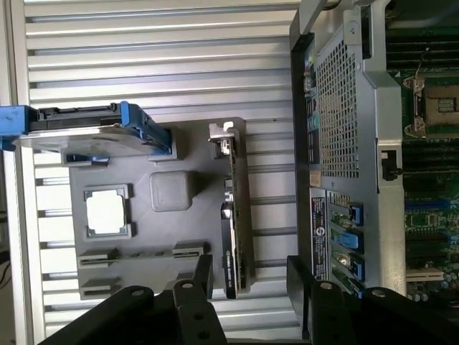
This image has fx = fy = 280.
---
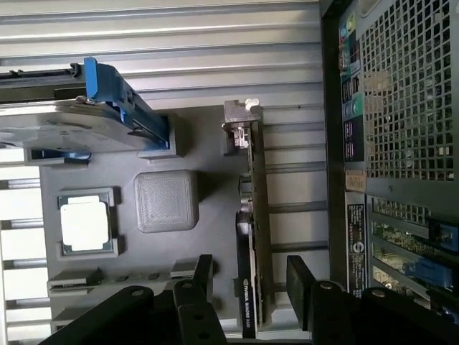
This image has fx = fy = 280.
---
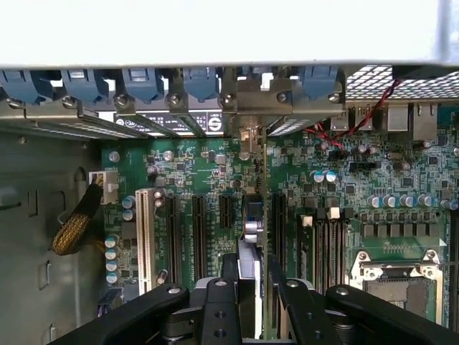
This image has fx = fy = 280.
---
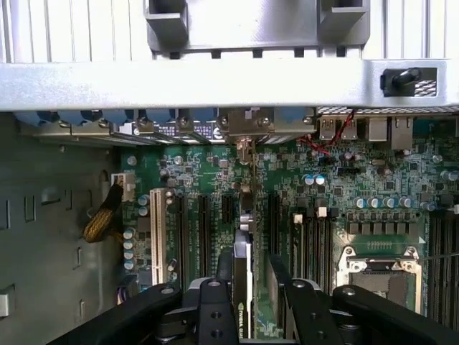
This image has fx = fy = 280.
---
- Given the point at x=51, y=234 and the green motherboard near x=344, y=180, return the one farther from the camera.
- The green motherboard near x=344, y=180.
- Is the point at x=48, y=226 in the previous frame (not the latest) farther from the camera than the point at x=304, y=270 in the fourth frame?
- No.
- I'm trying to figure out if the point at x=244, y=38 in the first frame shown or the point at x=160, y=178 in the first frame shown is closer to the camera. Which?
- The point at x=160, y=178 in the first frame shown.
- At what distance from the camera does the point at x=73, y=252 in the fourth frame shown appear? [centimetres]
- 19.2cm.
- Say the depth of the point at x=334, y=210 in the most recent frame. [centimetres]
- 23.3cm.
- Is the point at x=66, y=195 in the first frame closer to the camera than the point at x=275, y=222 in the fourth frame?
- No.
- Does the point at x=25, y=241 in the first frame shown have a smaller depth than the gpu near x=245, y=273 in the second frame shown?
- No.
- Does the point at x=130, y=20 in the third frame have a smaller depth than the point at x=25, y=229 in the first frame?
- Yes.
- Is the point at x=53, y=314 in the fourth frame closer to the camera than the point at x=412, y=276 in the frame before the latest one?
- Yes.
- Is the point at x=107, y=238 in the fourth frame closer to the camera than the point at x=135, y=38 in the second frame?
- Yes.
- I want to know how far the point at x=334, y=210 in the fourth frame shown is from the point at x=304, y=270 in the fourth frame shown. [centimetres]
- 6.1cm.
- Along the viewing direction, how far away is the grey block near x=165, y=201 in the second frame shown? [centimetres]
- 13.2cm.
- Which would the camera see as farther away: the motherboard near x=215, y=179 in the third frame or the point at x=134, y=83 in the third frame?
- The motherboard near x=215, y=179 in the third frame.
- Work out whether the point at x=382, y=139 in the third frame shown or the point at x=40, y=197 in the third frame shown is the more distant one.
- The point at x=382, y=139 in the third frame shown.
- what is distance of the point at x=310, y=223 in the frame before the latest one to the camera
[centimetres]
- 20.1cm.
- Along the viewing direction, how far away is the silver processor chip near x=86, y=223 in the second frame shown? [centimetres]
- 25.5cm.
